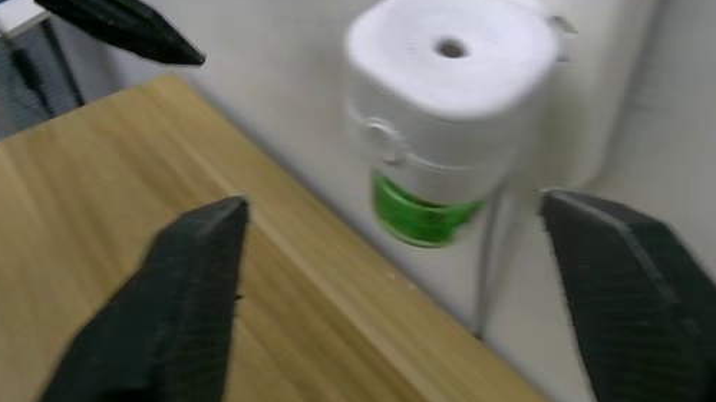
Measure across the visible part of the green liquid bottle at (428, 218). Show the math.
True size ≈ 3.4 cm
Opposite edges: (373, 203), (460, 227)
Size in the image = √((460 - 373)² + (227 - 203)²) = 90 px
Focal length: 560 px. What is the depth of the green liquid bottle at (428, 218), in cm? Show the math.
Distance = focal length · true size / size in the image = 560 · 3.4 / 90 = 21.2 cm
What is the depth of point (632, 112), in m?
0.20
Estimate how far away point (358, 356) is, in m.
0.35
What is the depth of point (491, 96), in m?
0.15
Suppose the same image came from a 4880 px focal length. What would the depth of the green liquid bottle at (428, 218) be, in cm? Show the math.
Distance = focal length · true size / size in the image = 4880 · 3.4 / 90 = 184.4 cm
